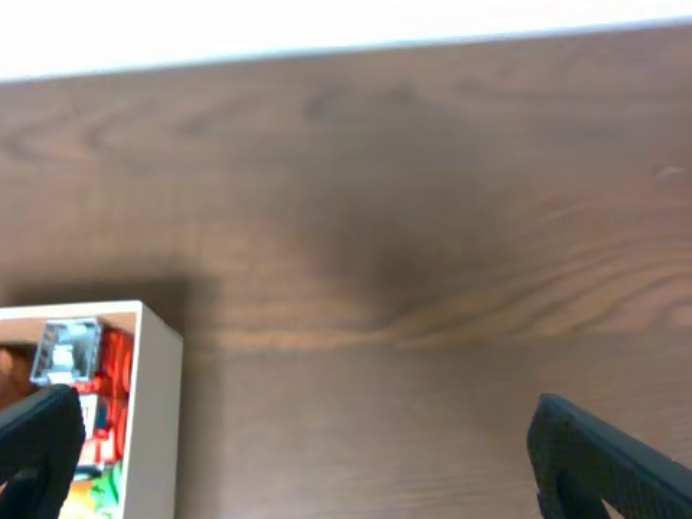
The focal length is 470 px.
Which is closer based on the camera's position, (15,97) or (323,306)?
(323,306)

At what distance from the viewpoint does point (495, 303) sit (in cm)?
41.1

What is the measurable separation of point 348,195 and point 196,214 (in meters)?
0.147

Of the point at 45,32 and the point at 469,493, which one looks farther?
the point at 45,32

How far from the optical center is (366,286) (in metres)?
0.414

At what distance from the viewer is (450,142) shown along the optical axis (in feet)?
1.589

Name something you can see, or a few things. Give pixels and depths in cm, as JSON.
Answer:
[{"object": "white wall", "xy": [276, 30], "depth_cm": 50.2}, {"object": "box", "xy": [156, 411], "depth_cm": 30.5}]

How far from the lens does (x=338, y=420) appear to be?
365 millimetres

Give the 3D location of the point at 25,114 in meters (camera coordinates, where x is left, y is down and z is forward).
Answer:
(0.360, -0.163, 0.487)

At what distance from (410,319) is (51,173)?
38.8 cm

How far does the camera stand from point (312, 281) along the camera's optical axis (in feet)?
1.358

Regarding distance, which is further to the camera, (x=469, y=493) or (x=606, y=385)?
(x=606, y=385)

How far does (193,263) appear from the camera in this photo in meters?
0.418

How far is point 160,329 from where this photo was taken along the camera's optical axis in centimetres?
32.7

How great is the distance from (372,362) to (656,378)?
0.723ft

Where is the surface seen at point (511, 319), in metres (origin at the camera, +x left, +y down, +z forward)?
(-0.136, 0.050, 0.405)

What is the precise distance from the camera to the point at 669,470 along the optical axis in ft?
0.223

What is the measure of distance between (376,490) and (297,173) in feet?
0.948
